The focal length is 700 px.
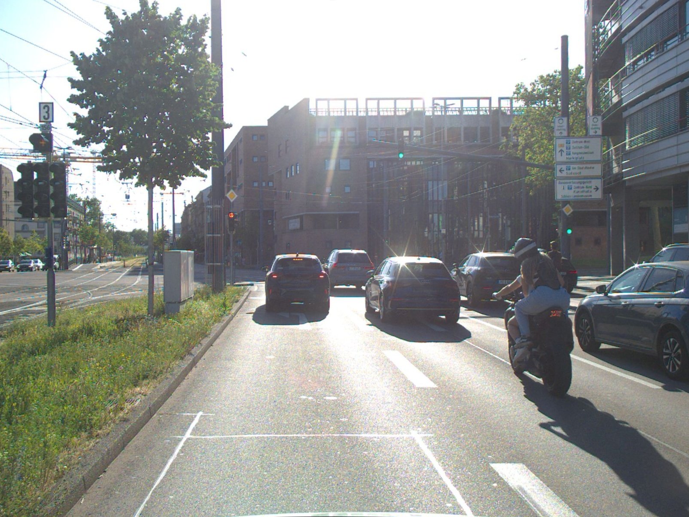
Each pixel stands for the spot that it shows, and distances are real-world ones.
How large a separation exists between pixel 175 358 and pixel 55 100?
7976 millimetres

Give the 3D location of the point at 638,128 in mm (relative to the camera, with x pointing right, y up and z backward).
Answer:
(12906, 5449, -30774)

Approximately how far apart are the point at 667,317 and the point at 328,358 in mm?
4618

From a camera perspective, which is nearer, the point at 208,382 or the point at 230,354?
the point at 208,382

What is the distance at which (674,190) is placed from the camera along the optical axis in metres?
32.5

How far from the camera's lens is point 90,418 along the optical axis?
5731mm

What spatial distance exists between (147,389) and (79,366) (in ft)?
5.67

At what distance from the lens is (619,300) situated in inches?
413

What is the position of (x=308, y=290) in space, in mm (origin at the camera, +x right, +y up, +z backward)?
(-937, -784, -17851)

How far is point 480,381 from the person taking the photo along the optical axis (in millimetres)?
8518

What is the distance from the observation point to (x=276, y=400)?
23.9ft

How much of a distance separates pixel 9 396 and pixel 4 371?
226 cm

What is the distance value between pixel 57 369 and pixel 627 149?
30092 mm

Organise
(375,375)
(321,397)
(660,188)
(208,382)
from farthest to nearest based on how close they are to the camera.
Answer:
(660,188)
(375,375)
(208,382)
(321,397)

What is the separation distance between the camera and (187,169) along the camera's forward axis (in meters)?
12.9

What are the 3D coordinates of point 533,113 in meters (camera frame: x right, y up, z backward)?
(14.74, 10.79, -54.44)

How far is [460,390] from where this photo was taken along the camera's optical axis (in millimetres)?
7937

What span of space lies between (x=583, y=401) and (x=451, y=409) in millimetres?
1538

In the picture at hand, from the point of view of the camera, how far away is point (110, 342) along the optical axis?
9540mm

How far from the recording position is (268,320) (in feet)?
51.3

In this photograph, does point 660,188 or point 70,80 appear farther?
point 660,188

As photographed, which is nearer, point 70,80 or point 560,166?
point 70,80

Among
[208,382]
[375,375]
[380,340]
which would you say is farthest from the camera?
[380,340]
